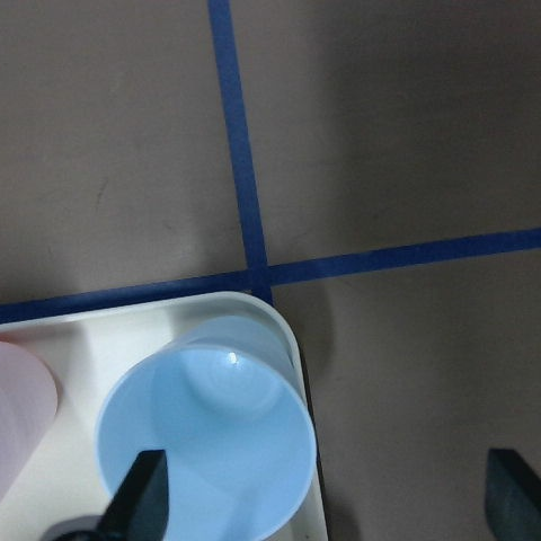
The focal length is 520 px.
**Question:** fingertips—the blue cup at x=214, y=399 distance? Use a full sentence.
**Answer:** Measured from the fingertips, the blue cup at x=214, y=399 is 11.0 cm away.

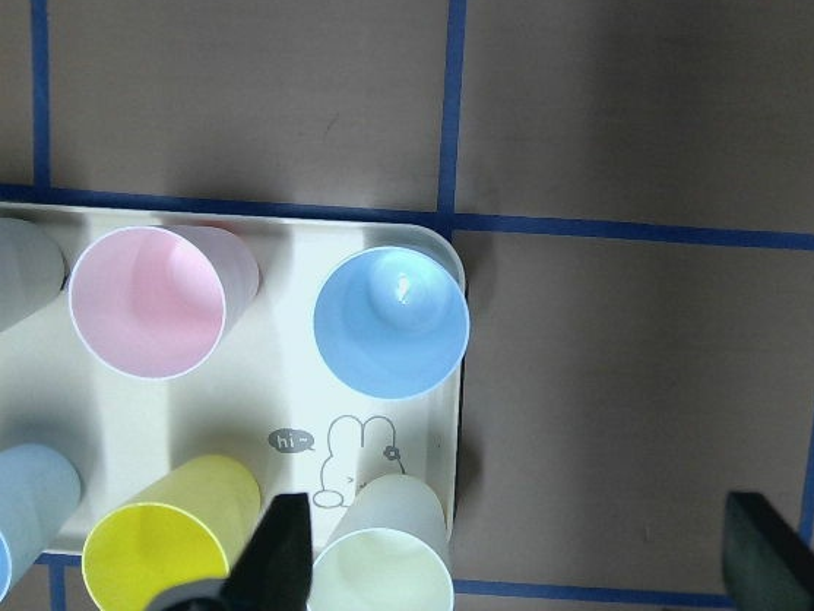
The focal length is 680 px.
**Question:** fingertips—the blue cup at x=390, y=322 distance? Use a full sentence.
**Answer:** Measured from the fingertips, the blue cup at x=390, y=322 is 25.1 cm away.

